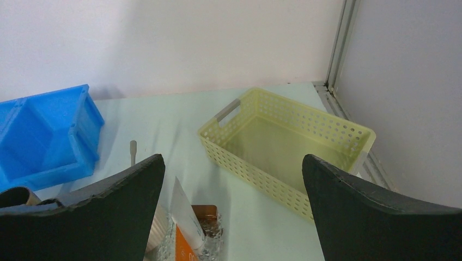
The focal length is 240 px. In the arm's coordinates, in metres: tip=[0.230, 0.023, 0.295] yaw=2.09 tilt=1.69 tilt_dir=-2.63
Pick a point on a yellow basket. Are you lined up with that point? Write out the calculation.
Yellow basket: at (268, 130)
Going straight down, the gripper lands: below the image
Gap right in the image ≈ 0.057 m
Gap up in the image ≈ 0.325 m
Image right, in the arm's axes = (cos(yaw), sin(yaw)) = (cos(2.09), sin(2.09)) = (-0.496, 0.868)
Image up, in the arm's axes = (-sin(yaw), cos(yaw)) = (-0.868, -0.496)
Move = gap right * image right + gap up * image up = 0.057 * (-0.496, 0.868) + 0.325 * (-0.868, -0.496) = (-0.310, -0.112) m
Goal = tip + move = (0.230, 0.023) + (-0.310, -0.112) = (-0.080, -0.089) m
Length of the move = sqrt((-0.310)^2 + (-0.112)^2) = 0.330 m
Lined up (within 0.02 m)? 0.330 >= 0.02, so no
